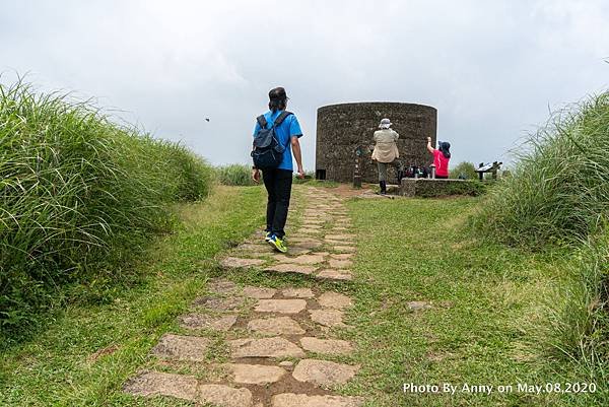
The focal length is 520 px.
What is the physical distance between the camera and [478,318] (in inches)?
121

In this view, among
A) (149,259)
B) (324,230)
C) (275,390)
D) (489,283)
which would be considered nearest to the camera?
(275,390)

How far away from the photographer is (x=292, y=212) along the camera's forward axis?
763 centimetres

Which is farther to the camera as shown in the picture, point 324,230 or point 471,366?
point 324,230

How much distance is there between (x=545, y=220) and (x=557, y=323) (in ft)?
7.28

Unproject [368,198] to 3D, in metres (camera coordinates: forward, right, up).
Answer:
(9.76, 1.21, 0.10)

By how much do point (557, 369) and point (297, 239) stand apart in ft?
11.8

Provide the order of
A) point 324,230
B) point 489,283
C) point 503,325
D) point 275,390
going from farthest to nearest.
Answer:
point 324,230 → point 489,283 → point 503,325 → point 275,390

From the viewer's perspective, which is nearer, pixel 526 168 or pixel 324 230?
pixel 526 168

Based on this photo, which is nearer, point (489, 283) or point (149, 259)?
point (489, 283)

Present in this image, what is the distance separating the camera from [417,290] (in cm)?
372

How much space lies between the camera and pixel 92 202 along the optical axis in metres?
4.08

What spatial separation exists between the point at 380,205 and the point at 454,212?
1.67 meters

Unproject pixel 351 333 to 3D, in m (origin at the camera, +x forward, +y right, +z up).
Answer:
(3.07, 0.28, -0.77)

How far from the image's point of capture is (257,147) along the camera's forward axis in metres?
4.92

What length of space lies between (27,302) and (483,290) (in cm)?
294

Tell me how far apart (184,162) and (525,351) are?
7.45 meters

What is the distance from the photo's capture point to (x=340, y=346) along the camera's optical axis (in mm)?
2896

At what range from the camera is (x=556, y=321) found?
8.10 feet

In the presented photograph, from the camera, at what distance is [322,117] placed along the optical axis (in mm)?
14641

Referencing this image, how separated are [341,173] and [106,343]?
11.4m

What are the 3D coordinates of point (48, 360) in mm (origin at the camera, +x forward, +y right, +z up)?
(2697, -1333, -818)

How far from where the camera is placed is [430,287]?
12.2 feet
